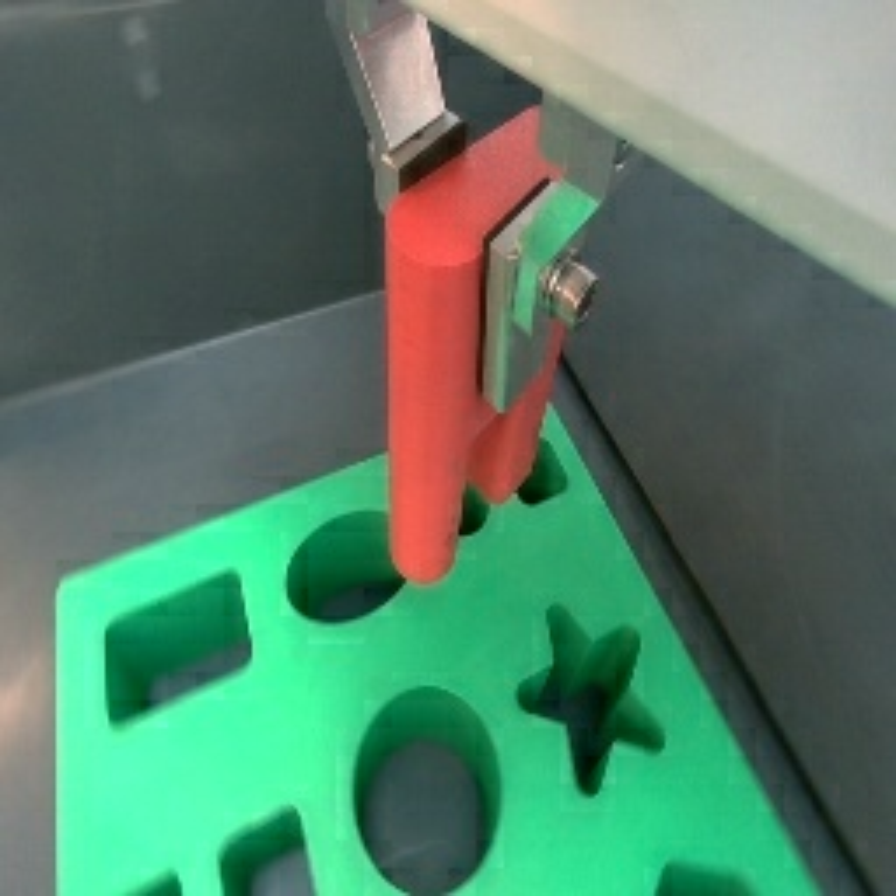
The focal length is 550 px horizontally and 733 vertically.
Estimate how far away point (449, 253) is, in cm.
11.1
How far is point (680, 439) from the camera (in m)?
0.303
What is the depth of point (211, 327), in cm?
35.8
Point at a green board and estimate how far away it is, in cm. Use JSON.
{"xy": [547, 603], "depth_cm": 23.0}
